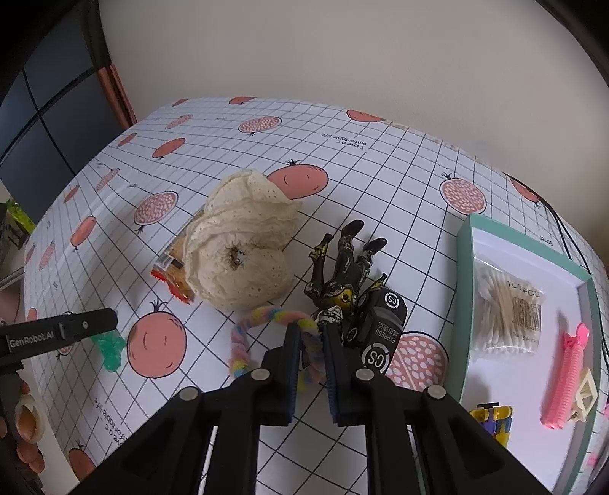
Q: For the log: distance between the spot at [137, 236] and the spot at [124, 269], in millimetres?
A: 44
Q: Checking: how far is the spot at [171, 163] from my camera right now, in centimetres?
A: 29.0
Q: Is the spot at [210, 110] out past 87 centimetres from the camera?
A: no
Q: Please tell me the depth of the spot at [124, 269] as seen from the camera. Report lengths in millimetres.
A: 197
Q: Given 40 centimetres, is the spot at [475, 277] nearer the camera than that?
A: yes
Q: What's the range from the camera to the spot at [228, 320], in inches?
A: 6.5
